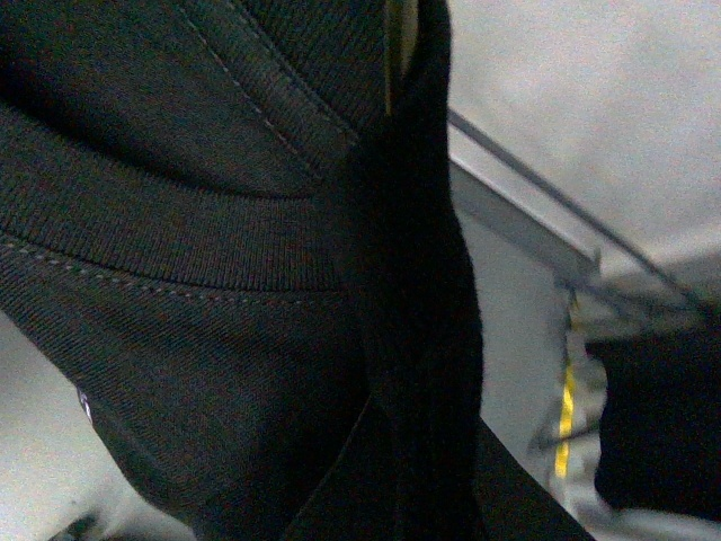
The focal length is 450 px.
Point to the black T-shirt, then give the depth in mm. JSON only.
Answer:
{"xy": [193, 225], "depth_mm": 90}

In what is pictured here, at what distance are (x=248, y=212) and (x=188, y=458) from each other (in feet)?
0.174

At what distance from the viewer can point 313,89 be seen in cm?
7.8

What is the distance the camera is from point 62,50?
0.088 meters

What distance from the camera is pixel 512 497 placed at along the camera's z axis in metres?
0.061

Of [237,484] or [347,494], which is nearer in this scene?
[347,494]

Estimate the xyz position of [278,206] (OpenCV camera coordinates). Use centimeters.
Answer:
(-1.7, -1.4, 9.2)

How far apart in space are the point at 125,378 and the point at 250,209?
43 mm

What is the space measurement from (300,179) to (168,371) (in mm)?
47

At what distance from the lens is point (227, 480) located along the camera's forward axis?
0.096 metres

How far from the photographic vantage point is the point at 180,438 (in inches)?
3.68

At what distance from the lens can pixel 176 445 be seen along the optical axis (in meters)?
0.094

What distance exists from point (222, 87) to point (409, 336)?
0.191ft

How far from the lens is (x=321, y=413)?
0.096 metres

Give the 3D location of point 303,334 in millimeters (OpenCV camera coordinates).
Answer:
(-12, 12, 94)

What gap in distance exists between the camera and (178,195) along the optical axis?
92mm

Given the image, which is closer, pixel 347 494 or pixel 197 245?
pixel 347 494
